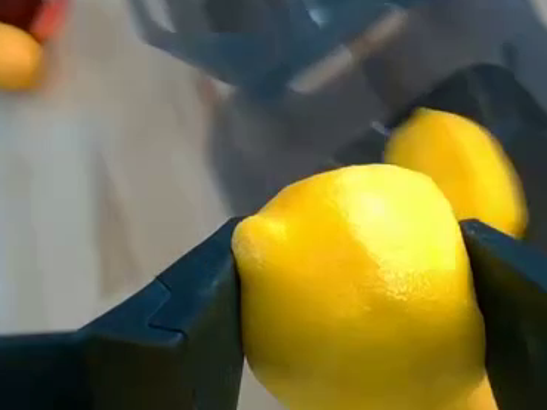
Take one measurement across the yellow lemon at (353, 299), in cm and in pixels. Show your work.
True span ~ 4.3 cm
Edges: (243, 311), (472, 287)
Apparent span = sqrt((472 - 243)**2 + (311 - 287)**2) = 230 px
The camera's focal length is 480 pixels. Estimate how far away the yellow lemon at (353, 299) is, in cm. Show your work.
Depth = focal length * true span / apparent span = 480 * 4.3 / 230 = 9.0 cm
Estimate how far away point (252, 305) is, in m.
0.09
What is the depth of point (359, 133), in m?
0.26
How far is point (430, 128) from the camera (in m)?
0.20
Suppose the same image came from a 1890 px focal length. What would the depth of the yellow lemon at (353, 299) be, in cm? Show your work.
Depth = focal length * true span / apparent span = 1890 * 4.3 / 230 = 35.3 cm
